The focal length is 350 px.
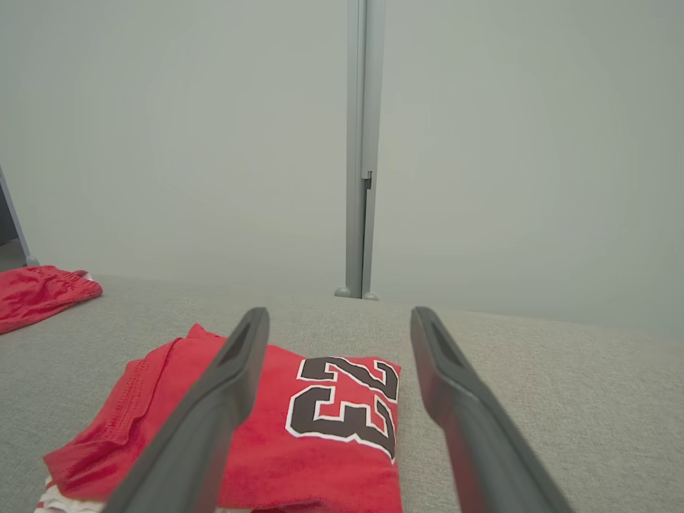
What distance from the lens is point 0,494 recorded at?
193 mm

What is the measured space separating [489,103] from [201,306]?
56.0cm

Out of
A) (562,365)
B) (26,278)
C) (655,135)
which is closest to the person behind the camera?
(562,365)

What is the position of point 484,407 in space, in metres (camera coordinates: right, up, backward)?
(0.029, -0.031, -0.070)

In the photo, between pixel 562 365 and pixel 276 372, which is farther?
pixel 562 365

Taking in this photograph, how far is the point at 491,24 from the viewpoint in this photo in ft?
1.904

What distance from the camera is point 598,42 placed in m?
0.548

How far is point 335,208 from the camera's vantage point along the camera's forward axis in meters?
0.753

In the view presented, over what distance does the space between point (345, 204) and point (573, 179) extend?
41.1cm

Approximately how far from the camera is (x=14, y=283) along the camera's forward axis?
1.404ft

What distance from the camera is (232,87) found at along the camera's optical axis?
722mm

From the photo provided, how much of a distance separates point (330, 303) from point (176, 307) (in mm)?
195

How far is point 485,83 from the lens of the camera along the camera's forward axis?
1.990 ft

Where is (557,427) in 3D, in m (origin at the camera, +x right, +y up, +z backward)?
(0.166, -0.131, -0.260)

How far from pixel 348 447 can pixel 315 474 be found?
23 mm

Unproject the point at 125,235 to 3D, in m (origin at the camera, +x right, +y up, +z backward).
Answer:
(-0.562, 0.054, -0.899)

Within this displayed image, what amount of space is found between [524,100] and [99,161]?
0.922 metres

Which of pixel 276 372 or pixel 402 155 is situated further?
pixel 402 155

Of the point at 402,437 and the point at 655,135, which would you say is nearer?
the point at 402,437

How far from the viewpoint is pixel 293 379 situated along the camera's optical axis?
0.235 metres

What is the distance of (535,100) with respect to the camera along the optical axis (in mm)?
594

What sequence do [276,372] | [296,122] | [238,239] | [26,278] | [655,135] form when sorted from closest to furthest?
1. [276,372]
2. [26,278]
3. [655,135]
4. [296,122]
5. [238,239]

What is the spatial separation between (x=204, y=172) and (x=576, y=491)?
2.677 feet
